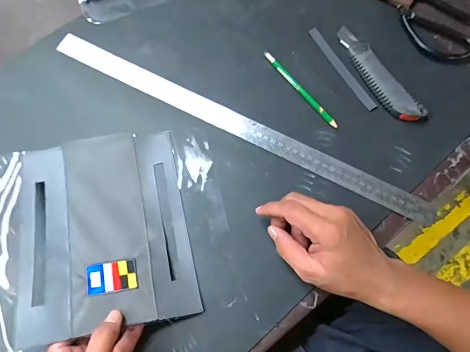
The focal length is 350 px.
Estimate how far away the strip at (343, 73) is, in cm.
47.2
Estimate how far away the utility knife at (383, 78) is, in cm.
45.8
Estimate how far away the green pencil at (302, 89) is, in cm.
46.0
